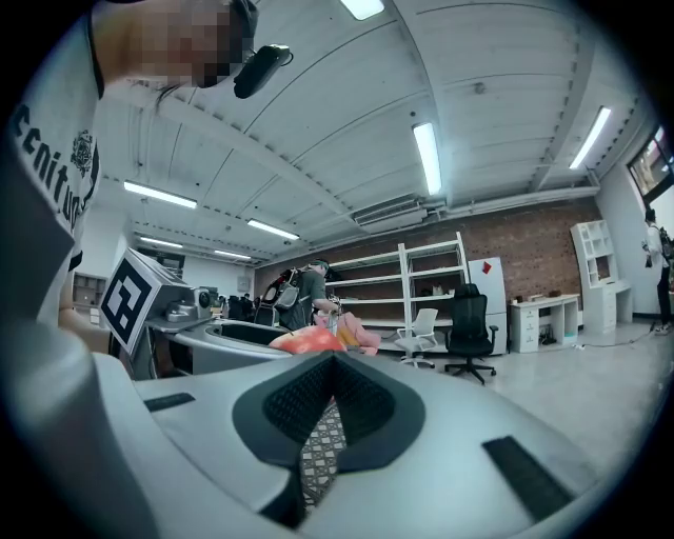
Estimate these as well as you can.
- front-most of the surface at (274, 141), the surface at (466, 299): surface at (274, 141)
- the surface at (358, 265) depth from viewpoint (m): 2.97
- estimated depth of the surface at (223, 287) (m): 4.07
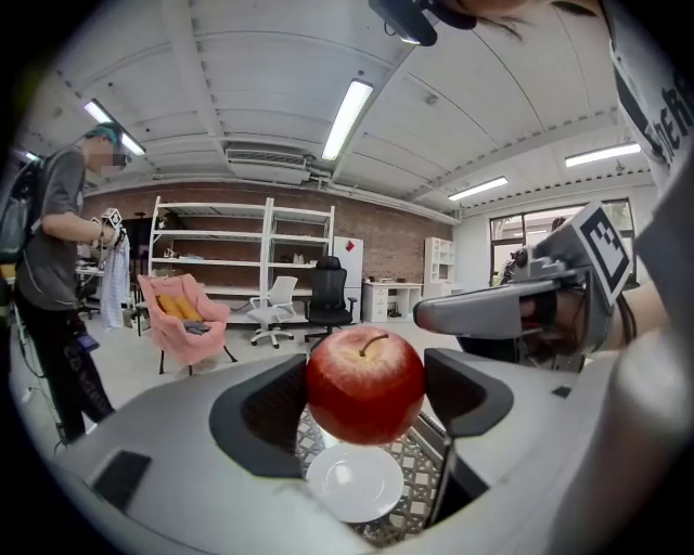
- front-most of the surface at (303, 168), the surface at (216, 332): surface at (216, 332)
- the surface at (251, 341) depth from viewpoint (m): 1.48
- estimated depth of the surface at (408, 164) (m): 2.06
